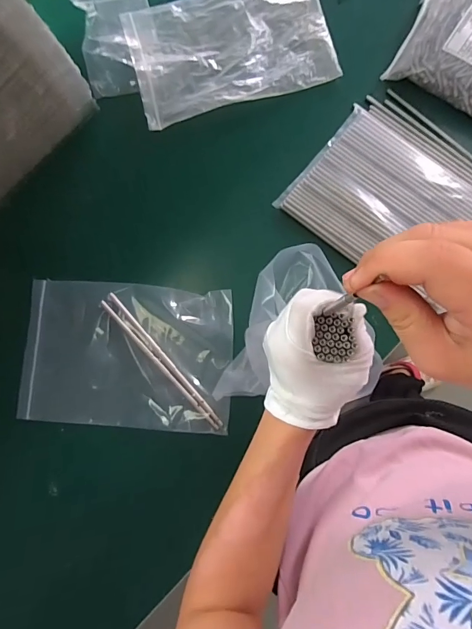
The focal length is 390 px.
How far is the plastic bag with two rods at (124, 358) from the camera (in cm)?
56.6
